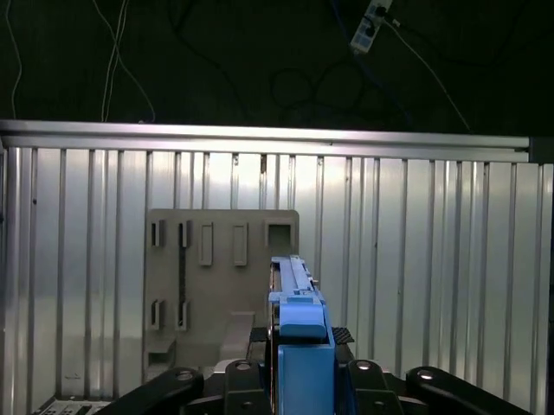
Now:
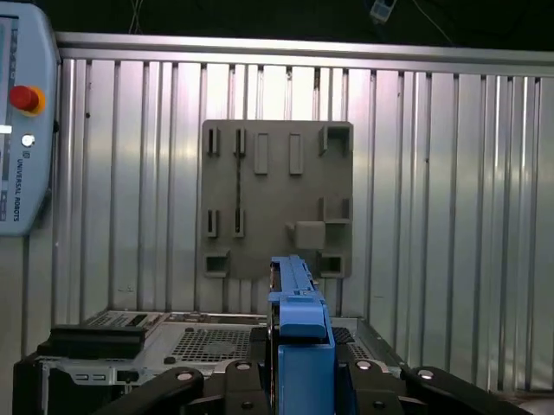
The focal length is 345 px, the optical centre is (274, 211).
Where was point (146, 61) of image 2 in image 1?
[92, 149]
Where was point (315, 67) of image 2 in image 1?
[261, 154]
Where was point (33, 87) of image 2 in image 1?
out of view
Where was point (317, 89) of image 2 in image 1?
[264, 175]
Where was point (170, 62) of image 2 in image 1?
[116, 150]
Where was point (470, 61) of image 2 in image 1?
[418, 146]
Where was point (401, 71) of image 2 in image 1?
[348, 156]
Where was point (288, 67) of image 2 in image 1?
[234, 153]
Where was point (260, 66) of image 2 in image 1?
[206, 153]
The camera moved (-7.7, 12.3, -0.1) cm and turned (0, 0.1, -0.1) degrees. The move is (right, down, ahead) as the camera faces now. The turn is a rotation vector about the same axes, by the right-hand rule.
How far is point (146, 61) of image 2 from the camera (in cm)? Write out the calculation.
Same point in image 1: (92, 149)
Lens distortion: small
Corrected for the turn = (92, 149) rotated by (0, -0.1, 0.1) degrees = (91, 149)
Disparity in y = 149 - 61 = 88 px
Pixels from centre = 149 - 211 = -62 px
Depth = (focal length · move down - pixels from centre · move ahead) / disparity = (345 · 12.3 - (-62) · (-0.1)) / 88 = (4243.5 - 6.2) / 88 = 4237.3 / 88 = 48.2 cm
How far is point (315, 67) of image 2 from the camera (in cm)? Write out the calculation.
Same point in image 1: (261, 154)
Lens distortion: small
Corrected for the turn = (261, 154) rotated by (0, -0.1, 0.1) degrees = (260, 154)
Disparity in y = 154 - 67 = 87 px
Pixels from centre = 154 - 211 = -57 px
Depth = (focal length · move down - pixels from centre · move ahead) / disparity = (345 · 12.3 - (-57) · (-0.1)) / 87 = (4243.5 - 5.7) / 87 = 4237.8 / 87 = 48.7 cm
